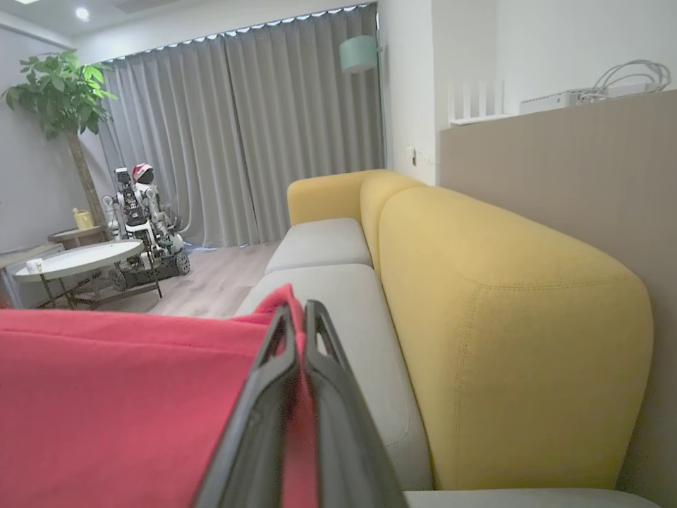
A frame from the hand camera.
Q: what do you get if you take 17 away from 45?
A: 28
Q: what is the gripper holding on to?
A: the gripper is holding a piece of red fabric.
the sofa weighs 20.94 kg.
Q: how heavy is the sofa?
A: the sofa weighs 20.94 kg.
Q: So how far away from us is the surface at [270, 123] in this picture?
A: 12ft
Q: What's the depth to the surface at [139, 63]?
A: 11ft
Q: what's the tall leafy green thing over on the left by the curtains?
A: a potted plant or small tree
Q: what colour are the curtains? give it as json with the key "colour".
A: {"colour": "grey"}
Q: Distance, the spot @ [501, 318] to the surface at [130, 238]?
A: 9ft
